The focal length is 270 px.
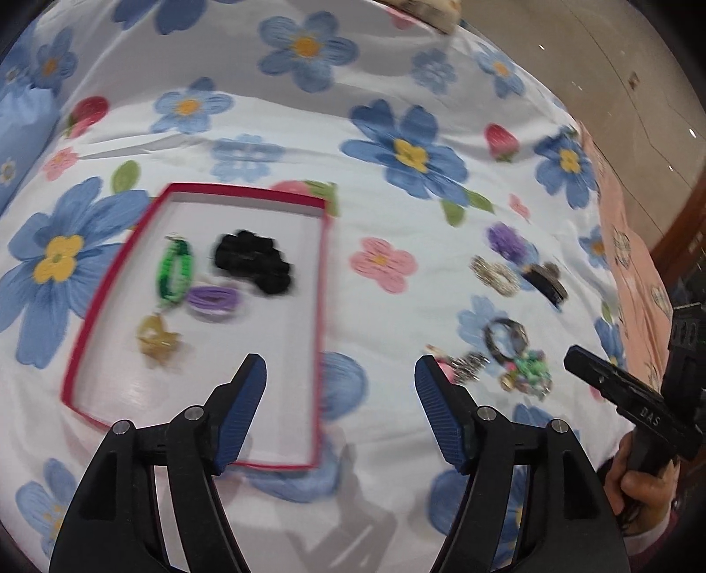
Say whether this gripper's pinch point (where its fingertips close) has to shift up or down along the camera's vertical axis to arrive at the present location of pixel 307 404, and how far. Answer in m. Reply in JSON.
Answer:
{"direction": "down", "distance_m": 0.055}

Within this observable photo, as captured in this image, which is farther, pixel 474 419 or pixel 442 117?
pixel 442 117

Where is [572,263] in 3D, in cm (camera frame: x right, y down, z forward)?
(60.8, -7.0, 51.8)

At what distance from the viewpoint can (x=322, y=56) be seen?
0.352 m

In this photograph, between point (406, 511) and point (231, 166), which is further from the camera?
point (231, 166)

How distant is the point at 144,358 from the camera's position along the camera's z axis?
0.184m

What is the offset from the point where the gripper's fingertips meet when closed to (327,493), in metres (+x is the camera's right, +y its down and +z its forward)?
(-0.009, 0.111, 0.025)

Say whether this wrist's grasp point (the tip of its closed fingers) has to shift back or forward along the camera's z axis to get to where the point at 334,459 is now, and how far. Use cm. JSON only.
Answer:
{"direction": "forward", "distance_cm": 4.5}

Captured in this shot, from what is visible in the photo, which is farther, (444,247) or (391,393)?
(444,247)

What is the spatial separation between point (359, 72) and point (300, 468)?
58.6 cm

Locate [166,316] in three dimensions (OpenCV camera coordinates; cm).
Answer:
(-16.0, 2.4, 21.3)

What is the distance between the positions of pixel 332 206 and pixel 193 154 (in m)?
0.238

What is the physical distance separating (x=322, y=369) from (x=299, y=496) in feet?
0.351

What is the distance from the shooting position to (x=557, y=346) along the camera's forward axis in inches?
12.16

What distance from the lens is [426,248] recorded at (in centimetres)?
34.9

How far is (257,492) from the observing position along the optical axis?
0.472ft

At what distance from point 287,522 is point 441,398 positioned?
0.142 meters

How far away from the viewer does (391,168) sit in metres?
0.440

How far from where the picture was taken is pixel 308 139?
409 mm

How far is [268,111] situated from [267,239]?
0.294 metres

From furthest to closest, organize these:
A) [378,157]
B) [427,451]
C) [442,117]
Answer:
[442,117] > [378,157] > [427,451]

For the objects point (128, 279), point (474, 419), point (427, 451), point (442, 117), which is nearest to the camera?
point (474, 419)

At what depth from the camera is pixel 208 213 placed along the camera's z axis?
0.301 m

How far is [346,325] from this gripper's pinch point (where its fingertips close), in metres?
0.126

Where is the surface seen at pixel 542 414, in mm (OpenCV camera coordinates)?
(236, 146, 228)

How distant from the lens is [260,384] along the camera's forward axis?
0.104 m

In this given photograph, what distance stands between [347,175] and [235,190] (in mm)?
174
